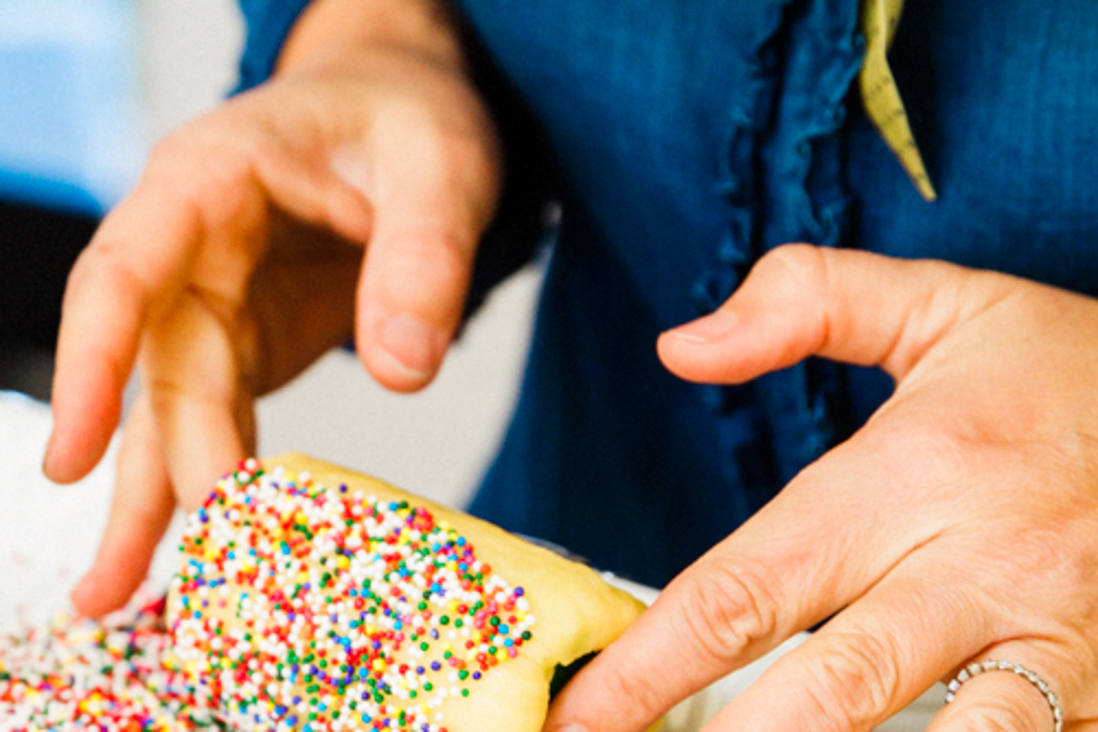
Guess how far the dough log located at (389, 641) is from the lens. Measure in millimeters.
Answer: 487 mm
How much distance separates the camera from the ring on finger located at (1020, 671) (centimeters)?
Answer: 44.2 cm
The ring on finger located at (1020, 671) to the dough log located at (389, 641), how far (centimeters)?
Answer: 12.2 cm
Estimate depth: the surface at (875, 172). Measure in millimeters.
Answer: 550 mm
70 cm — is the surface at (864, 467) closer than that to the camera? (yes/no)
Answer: Yes
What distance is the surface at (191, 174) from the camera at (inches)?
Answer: 22.6 in
